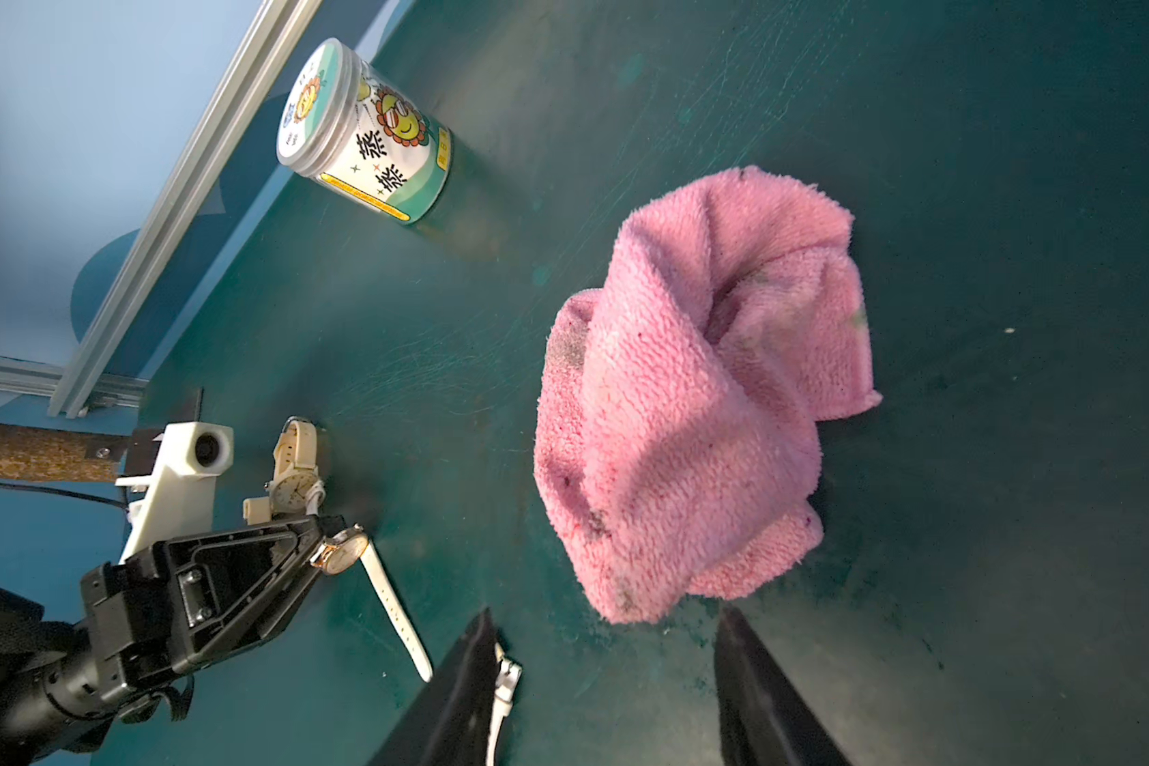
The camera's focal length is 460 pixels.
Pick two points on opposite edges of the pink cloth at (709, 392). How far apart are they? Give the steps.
Real size ≈ 12.4 cm
Edge pixels: (538, 420), (870, 366)
Apparent size = √((870 − 538)² + (420 − 366)²) = 336 px
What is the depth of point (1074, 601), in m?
0.123
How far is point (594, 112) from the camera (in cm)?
27.1
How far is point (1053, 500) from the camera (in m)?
0.129
